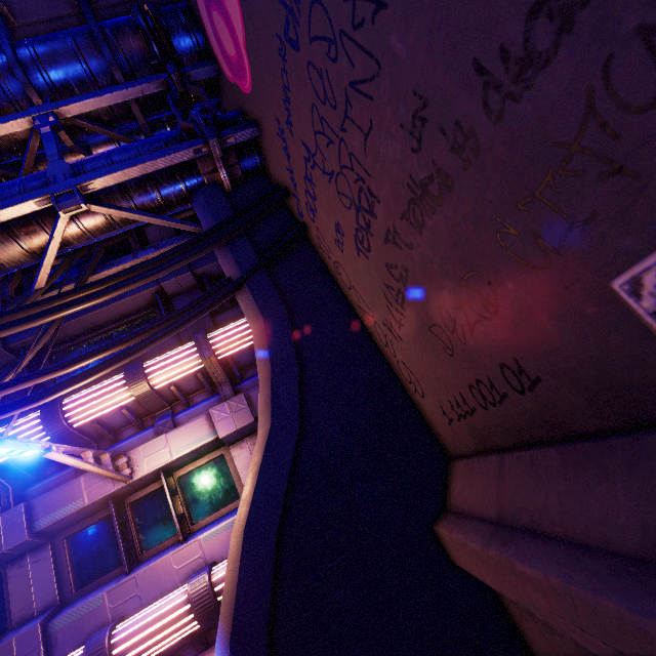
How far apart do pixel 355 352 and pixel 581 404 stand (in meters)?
3.36

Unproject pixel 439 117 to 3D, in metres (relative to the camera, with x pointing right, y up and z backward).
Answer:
(0.73, 1.38, -2.15)

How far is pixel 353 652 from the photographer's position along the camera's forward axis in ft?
12.3

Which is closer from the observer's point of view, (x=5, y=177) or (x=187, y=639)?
(x=187, y=639)

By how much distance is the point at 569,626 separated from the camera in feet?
6.77

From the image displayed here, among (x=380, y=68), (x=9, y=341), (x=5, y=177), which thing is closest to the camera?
(x=380, y=68)

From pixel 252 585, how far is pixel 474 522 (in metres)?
2.61

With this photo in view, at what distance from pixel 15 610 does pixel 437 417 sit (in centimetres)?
927

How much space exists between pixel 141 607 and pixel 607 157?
9234 millimetres

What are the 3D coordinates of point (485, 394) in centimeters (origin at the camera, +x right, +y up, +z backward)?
(148, -62, -309)

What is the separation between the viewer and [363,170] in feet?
10.9

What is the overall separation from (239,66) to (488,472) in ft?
22.8

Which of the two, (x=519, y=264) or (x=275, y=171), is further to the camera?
(x=275, y=171)

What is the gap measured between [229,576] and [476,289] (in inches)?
169

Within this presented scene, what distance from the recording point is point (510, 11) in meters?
1.51

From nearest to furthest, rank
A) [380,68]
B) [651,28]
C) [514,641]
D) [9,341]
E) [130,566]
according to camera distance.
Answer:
[651,28], [380,68], [514,641], [130,566], [9,341]

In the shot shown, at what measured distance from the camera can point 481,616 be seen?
12.8ft

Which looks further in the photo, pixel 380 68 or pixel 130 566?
pixel 130 566

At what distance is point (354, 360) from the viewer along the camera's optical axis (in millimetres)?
5199

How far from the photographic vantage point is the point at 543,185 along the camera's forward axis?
1.72m

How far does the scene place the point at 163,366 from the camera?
7.80 meters

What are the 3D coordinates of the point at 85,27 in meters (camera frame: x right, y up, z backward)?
(-4.69, 5.82, -6.34)

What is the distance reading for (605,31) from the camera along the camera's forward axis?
1.25 meters
